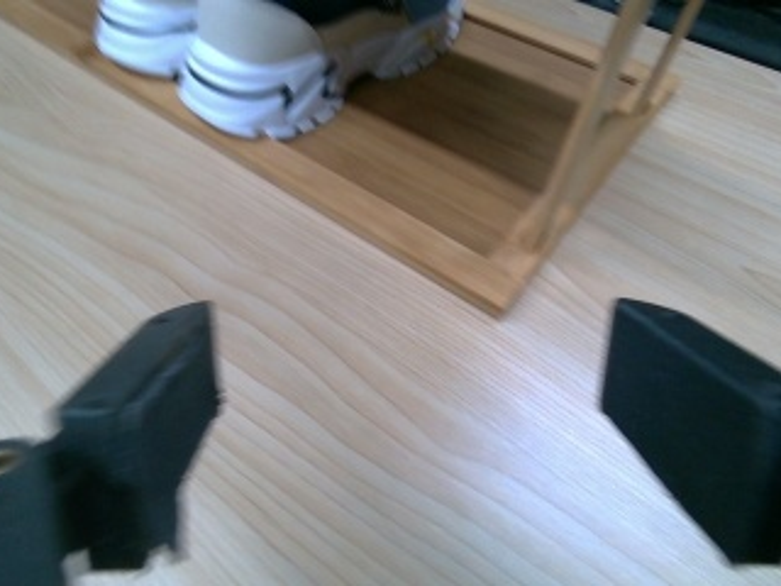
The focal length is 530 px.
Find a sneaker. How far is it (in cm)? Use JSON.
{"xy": [277, 54], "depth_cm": 27.5}
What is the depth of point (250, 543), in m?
0.187
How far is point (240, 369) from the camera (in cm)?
22.6
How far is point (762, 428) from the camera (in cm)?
6.3
